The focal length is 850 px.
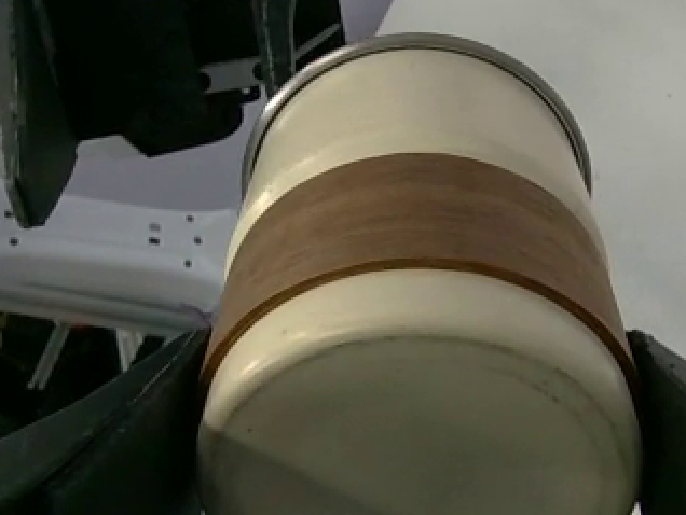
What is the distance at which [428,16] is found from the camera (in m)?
0.762

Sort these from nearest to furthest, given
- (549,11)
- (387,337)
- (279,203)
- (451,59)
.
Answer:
(387,337), (279,203), (451,59), (549,11)

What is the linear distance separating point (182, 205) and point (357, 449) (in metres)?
0.879

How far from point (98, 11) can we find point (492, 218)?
7.03 inches

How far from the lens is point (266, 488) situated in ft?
0.377

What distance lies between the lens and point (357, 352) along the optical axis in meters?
0.103

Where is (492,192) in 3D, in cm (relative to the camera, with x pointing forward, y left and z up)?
(12.4, -2.2, 1.0)

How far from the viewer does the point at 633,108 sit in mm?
533

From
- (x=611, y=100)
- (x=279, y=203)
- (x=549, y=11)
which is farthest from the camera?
(x=549, y=11)

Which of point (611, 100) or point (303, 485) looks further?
point (611, 100)

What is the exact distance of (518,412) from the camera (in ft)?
0.347

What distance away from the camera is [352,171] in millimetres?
130

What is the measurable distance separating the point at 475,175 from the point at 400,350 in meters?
0.036

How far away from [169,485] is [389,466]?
0.028 m

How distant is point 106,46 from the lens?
0.849 feet

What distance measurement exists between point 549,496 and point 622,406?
0.63 inches

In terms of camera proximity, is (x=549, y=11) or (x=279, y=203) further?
(x=549, y=11)

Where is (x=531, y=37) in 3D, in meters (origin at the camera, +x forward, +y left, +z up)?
(0.633, -0.145, 0.169)

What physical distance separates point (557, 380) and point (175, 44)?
0.194 metres

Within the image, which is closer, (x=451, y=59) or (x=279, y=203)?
(x=279, y=203)

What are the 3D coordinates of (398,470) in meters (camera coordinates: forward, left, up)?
(0.112, -0.007, -0.028)

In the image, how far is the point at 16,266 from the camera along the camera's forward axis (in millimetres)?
564

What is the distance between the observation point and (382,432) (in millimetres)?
108
